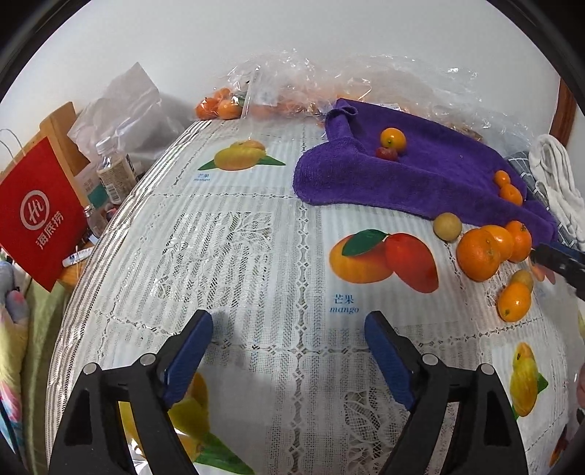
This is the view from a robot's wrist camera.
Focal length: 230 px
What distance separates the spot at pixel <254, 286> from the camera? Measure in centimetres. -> 13.0
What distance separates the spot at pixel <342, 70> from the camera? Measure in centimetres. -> 28.8
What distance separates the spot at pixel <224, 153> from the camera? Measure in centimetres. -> 22.4
